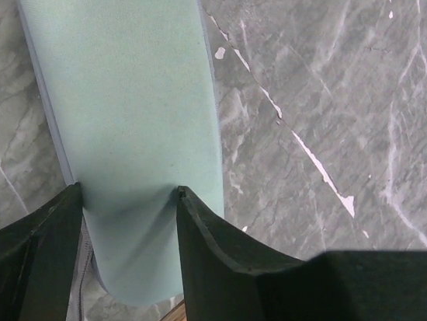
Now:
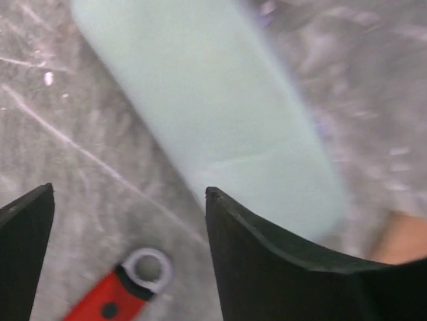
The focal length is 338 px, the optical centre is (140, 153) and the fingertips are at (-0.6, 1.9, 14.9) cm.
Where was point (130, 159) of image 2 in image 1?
[8, 126]
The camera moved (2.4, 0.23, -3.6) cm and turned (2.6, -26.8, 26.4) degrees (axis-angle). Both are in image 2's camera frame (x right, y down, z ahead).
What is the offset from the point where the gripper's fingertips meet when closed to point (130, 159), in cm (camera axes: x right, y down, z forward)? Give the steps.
In image 1: (8, 126)
Lens distortion: small
With the camera's turn undone = (8, 126) rotated by (-2.6, 26.8, -26.4) degrees = (172, 165)
Parallax in x = 172 - 130 = 42 px
Pixels from centre = 172 - 140 = 32 px
Depth = (focal length * move right - pixels from centre * move ahead) / parallax = (338 * 2.4 - 32 * (-3.6)) / 42 = (811.2 - (-115.2)) / 42 = 926.4 / 42 = 22.1 cm
Right of the camera = (x - centre x) * depth / focal length = (130 - 140) * 22.1 / 338 = -0.7 cm
Down from the camera = (y - centre y) * depth / focal length = (159 - 153) * 22.1 / 338 = 0.4 cm
Offset = (right, down, depth) - fingertips = (-0.7, 0.4, 22.1) - (-0.6, 1.9, 14.9) = (-0.1, -1.5, 7.2) cm
Would closing now pinch that exact spot? no
